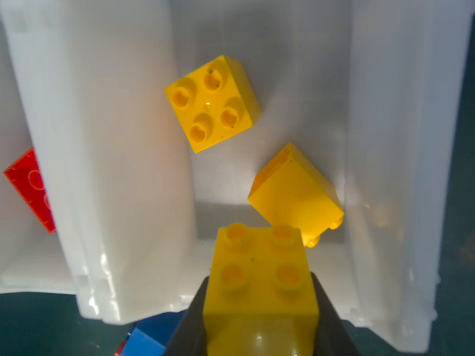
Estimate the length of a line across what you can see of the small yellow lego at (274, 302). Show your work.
True span ≈ 3.3 cm
Endpoints: (204, 302), (317, 302)
Span in the image = 317 - 204 = 113 px
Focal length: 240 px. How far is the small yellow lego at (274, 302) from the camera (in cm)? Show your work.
Distance from the camera = focal length · true span / span in the image = 240 · 3.3 / 113 = 7.0 cm
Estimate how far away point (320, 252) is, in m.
0.15
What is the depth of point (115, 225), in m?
0.10
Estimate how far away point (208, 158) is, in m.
0.16
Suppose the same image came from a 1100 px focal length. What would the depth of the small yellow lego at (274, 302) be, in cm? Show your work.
Distance from the camera = focal length · true span / span in the image = 1100 · 3.3 / 113 = 32.1 cm
